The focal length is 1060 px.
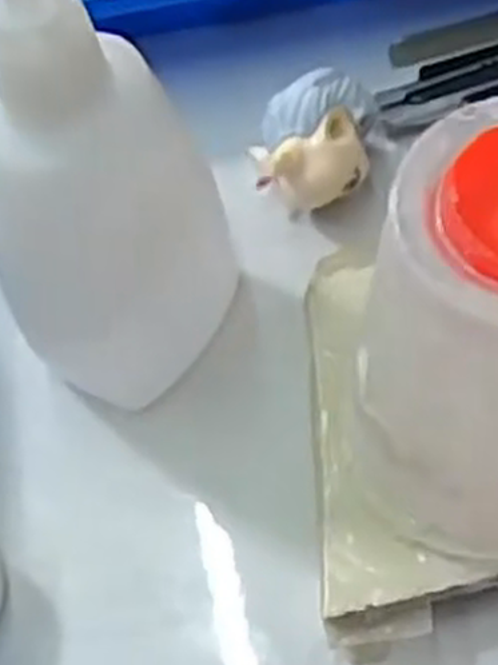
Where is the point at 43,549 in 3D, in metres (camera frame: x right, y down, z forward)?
(-0.038, 0.040, 0.200)

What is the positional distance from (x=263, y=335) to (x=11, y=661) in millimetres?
80

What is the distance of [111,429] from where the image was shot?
8.25 inches

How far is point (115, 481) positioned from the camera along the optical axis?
8.03 inches

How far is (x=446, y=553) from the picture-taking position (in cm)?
17.9

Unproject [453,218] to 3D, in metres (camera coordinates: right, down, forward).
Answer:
(0.027, -0.015, 0.141)

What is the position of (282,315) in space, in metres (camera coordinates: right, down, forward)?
(0.007, -0.003, 0.223)

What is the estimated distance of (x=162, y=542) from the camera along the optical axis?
0.197 metres

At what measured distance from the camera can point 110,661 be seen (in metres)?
0.187

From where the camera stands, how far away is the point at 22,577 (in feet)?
0.648

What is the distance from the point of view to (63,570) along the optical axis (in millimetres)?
197

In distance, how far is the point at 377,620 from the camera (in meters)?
0.176

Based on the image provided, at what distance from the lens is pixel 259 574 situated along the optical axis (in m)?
0.192
